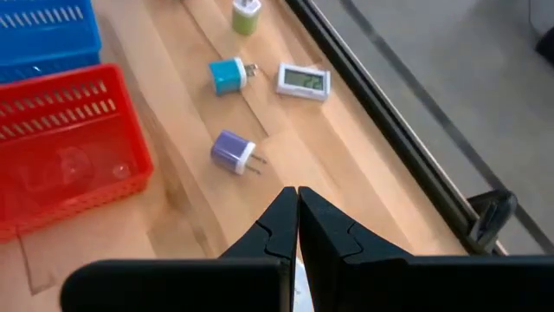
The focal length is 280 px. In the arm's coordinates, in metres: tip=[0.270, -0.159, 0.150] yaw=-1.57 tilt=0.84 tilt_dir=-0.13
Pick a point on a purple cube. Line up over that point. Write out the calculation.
Purple cube: at (231, 153)
Where the gripper would land: (260, 255)
Offset right in the image ≈ -0.033 m
Offset up in the image ≈ 0.086 m
Image right, in the arm's axes = (cos(yaw), sin(yaw)) = (cos(-1.57), sin(-1.57)) = (0.001, -1.000)
Image up, in the arm's axes = (-sin(yaw), cos(yaw)) = (1.000, 0.001)
Move = offset right · image right + offset up · image up = -0.033 · (0.001, -1.000) + 0.086 · (1.000, 0.001) = (0.086, 0.033) m
New position = tip + move = (0.270, -0.159) + (0.086, 0.033) = (0.356, -0.126) m
Length of the move = √(0.086² + 0.033²) = 0.092 m
Lined up already (within 0.02 m)? 0.092 ≥ 0.02, so no
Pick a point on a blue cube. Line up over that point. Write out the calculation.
Blue cube: at (227, 75)
Where the gripper would land: (260, 255)
Offset right in the image ≈ -0.043 m
Offset up in the image ≈ 0.175 m
Image right, in the arm's axes = (cos(yaw), sin(yaw)) = (cos(-1.57), sin(-1.57)) = (0.001, -1.000)
Image up, in the arm's axes = (-sin(yaw), cos(yaw)) = (1.000, 0.001)
Move = offset right · image right + offset up · image up = -0.043 · (0.001, -1.000) + 0.175 · (1.000, 0.001) = (0.175, 0.043) m
New position = tip + move = (0.270, -0.159) + (0.175, 0.043) = (0.445, -0.116) m
Length of the move = √(0.175² + 0.043²) = 0.180 m
Lined up already (within 0.02 m)? 0.180 ≥ 0.02, so no
